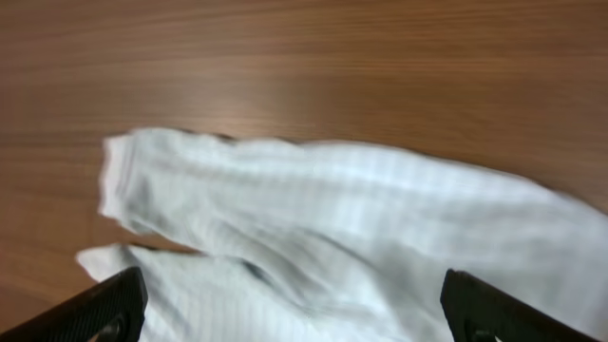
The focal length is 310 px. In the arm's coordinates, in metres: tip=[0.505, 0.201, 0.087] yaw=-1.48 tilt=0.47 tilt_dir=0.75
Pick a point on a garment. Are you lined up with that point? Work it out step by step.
Garment: at (332, 224)
Where the gripper would land: (348, 219)
Error right in the image: about -0.009 m
Error up in the image: about -0.004 m
Image right, in the arm's axes = (cos(yaw), sin(yaw)) = (cos(-1.48), sin(-1.48)) = (0.091, -0.996)
Image up, in the arm's axes = (-sin(yaw), cos(yaw)) = (0.996, 0.091)
Move = error right * image right + error up * image up = -0.009 * (0.091, -0.996) + (-0.004) * (0.996, 0.091) = (-0.005, 0.009) m
Target = tip + move = (0.505, 0.201) + (-0.005, 0.009) = (0.500, 0.210) m
Length of the move = sqrt((-0.005)^2 + 0.009^2) = 0.010 m
Lined up (within 0.02 m)? 0.010 < 0.02, so yes
